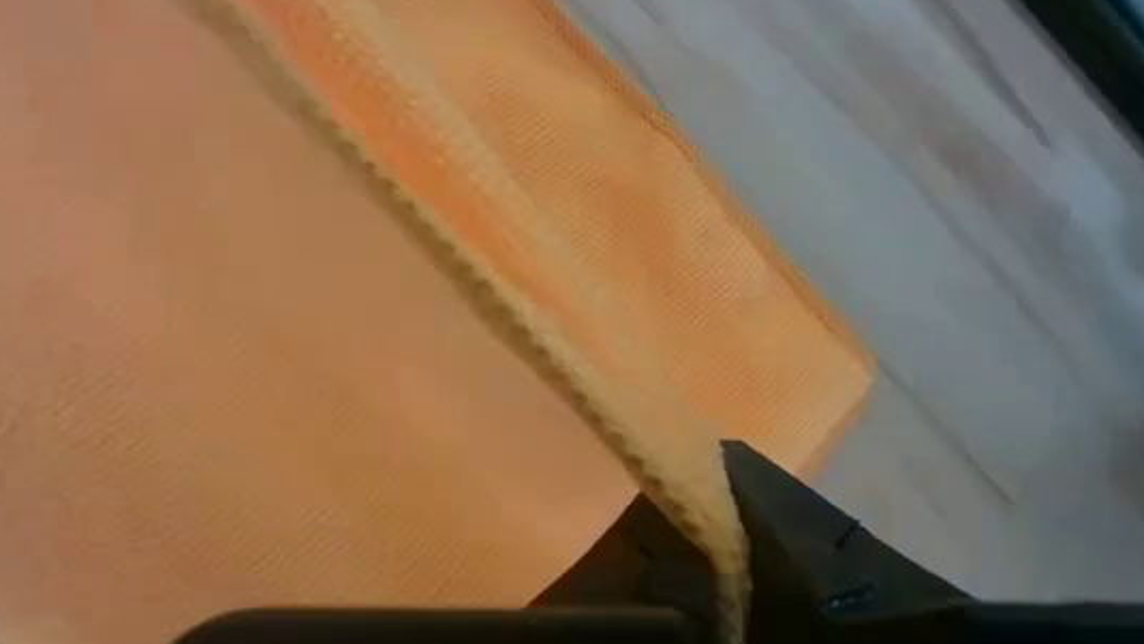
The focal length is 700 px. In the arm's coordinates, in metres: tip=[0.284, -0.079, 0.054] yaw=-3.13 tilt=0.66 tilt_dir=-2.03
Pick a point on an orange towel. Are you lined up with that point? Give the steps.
Orange towel: at (261, 431)
Going straight down, the gripper lands at: (588, 480)
Gap right in the picture ≈ -0.076 m
Gap up in the picture ≈ 0.010 m
Picture right, in the arm's axes = (cos(yaw), sin(yaw)) = (cos(-3.13), sin(-3.13)) = (-1.000, -0.012)
Picture up, in the arm's axes = (-sin(yaw), cos(yaw)) = (0.012, -1.000)
Move = gap right · picture right + gap up · picture up = -0.076 · (-1.000, -0.012) + 0.010 · (0.012, -1.000) = (0.076, -0.009) m
Goal = tip + move = (0.284, -0.079) + (0.076, -0.009) = (0.360, -0.088) m
Distance to move = √(0.076² + (-0.009)²) = 0.077 m
Lined up (within 0.02 m)? 0.077 ≥ 0.02, so no
